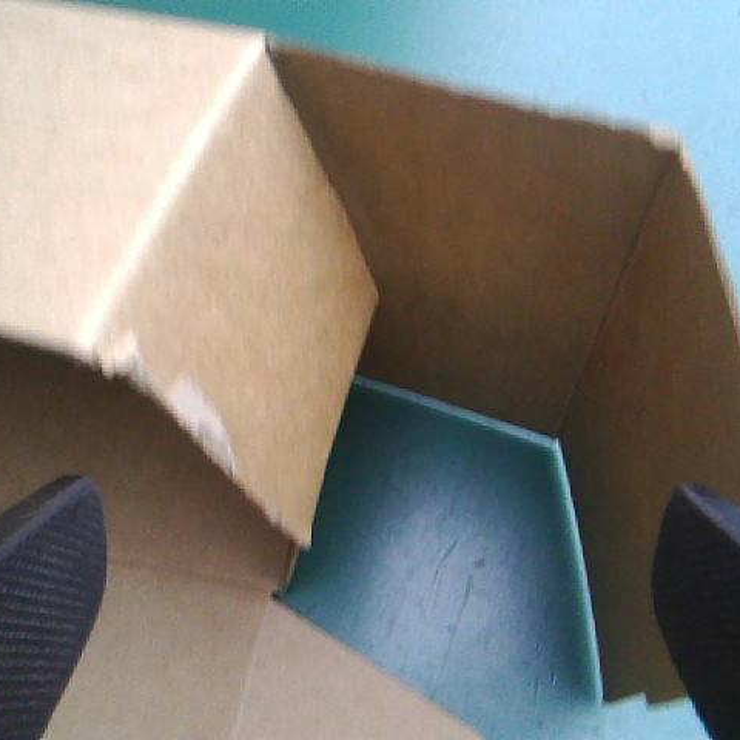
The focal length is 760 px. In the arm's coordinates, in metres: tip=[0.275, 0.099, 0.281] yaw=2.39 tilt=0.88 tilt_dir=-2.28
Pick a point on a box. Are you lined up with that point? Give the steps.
Box: pixel (150, 219)
Going straight down, the gripper lands at: (399, 674)
Gap right in the image ≈ -0.049 m
Gap up in the image ≈ 0.065 m
Image right, in the arm's axes = (cos(yaw), sin(yaw)) = (cos(2.39), sin(2.39)) = (-0.731, 0.683)
Image up, in the arm's axes = (-sin(yaw), cos(yaw)) = (-0.683, -0.731)
Move = gap right × image right + gap up × image up = -0.049 × (-0.731, 0.683) + 0.065 × (-0.683, -0.731) = (-0.009, -0.081) m
New position = tip + move = (0.275, 0.099) + (-0.009, -0.081) = (0.266, 0.018) m
Distance to move = √((-0.009)² + (-0.081)²) = 0.081 m
Lined up (within 0.02 m)? 0.081 ≥ 0.02, so no
